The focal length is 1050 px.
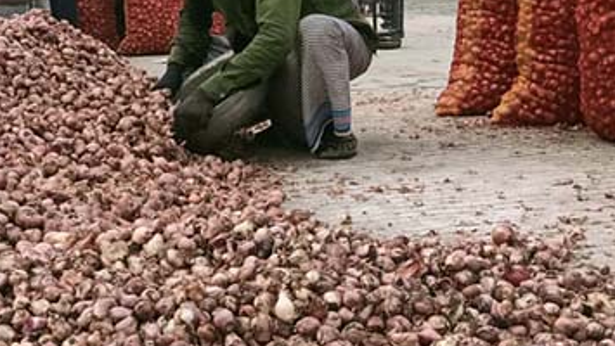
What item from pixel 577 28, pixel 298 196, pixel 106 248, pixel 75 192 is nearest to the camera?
pixel 106 248

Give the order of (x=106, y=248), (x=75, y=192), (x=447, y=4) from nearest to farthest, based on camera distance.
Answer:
(x=106, y=248) → (x=75, y=192) → (x=447, y=4)

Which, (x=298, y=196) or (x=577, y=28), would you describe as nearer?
(x=298, y=196)

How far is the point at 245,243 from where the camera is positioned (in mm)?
2193

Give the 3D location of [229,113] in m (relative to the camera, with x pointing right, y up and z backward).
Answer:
(-0.27, 0.21, -3.61)

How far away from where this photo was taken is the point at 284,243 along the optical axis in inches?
87.3

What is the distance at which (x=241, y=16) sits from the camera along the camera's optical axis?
3678 millimetres

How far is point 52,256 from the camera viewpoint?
85.1 inches

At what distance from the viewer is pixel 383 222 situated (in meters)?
2.84

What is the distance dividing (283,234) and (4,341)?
67cm

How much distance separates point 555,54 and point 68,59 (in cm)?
185

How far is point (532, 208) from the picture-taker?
9.73 feet

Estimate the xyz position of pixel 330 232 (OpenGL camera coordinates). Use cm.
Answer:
(5, -13, -237)

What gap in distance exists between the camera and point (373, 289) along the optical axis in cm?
199

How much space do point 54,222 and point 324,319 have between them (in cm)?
83

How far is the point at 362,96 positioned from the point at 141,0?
2.45 m

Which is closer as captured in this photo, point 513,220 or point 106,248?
point 106,248

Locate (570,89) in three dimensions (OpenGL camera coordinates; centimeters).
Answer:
(102, 33, -410)

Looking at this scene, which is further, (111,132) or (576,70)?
(576,70)

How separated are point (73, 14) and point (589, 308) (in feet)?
14.2

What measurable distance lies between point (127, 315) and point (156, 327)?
0.27ft

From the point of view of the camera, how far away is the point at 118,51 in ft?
24.3

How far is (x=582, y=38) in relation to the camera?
3682mm
